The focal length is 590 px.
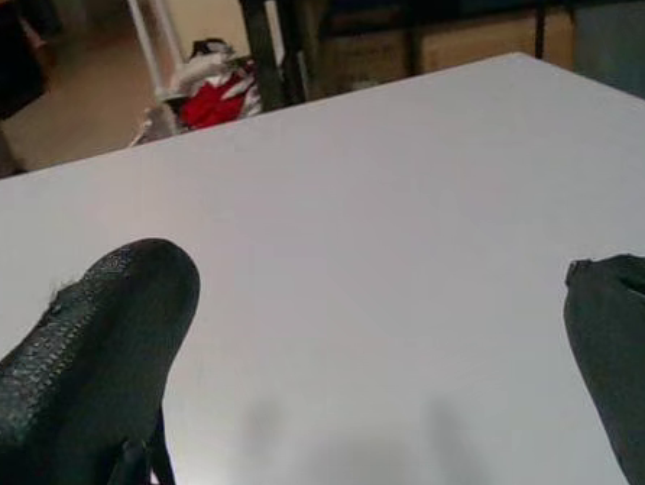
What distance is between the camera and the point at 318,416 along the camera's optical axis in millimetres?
269

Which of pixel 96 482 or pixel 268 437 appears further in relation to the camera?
pixel 268 437

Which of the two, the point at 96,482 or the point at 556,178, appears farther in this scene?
the point at 556,178

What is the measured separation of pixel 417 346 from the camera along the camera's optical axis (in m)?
0.295

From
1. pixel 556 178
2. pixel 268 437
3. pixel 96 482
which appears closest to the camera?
pixel 96 482

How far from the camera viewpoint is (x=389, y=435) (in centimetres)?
25.4

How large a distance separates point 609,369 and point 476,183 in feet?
1.146

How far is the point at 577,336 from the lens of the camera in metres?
0.099

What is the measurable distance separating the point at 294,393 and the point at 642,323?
0.219 metres

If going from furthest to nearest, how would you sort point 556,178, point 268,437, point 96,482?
point 556,178 → point 268,437 → point 96,482

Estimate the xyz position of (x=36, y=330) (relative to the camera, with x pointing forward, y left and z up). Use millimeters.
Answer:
(71, 34, -10)

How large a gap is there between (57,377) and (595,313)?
7.6 centimetres

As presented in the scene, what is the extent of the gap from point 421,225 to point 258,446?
18.8cm

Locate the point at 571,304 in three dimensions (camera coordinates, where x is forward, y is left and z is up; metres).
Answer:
(0.101, -0.043, -0.011)

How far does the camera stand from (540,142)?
459 mm

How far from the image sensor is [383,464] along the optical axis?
24.2 cm

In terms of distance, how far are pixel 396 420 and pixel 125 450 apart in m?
0.200

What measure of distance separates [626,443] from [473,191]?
0.345 metres

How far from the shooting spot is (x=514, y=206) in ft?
1.286

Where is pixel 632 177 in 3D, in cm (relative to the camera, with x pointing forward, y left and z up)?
(39.6, -21.1, 4.4)

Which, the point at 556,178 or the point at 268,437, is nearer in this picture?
the point at 268,437

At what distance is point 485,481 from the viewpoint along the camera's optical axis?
0.229 meters

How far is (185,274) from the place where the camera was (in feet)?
0.328
